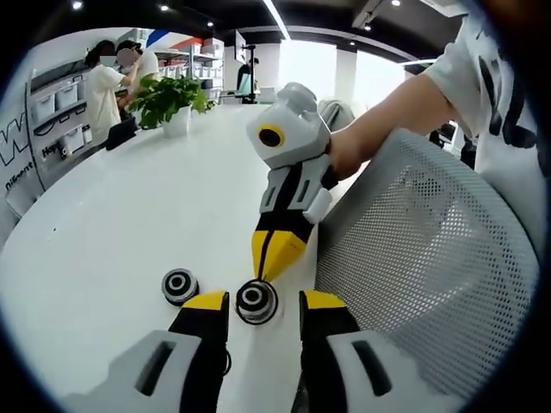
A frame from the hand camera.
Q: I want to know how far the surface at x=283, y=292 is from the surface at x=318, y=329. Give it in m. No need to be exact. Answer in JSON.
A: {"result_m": 0.13}
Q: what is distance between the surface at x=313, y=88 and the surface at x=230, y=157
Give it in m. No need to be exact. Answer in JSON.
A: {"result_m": 4.81}
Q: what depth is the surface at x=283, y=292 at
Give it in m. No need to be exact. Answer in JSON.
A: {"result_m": 0.19}
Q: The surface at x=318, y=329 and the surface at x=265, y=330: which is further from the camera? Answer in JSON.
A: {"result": "surface at x=265, y=330"}
